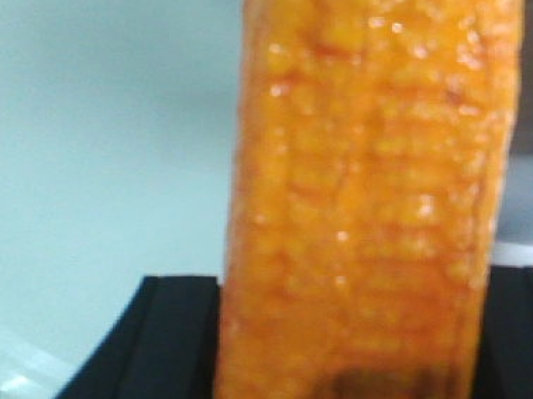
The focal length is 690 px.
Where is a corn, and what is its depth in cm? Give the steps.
Pixel: (377, 167)
Opposite edges: (239, 140), (505, 162)
Size in pixels = √((505 − 239)² + (162 − 140)²) = 267 px
True size ≈ 3.3 cm
Depth = focal length × true size / size in pixels = 690 × 3.3 / 267 = 8.5 cm
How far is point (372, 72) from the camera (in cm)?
7.9
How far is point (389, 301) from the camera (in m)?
0.082
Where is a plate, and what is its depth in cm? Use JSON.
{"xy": [45, 66], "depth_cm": 21.4}
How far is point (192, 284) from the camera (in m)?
0.100
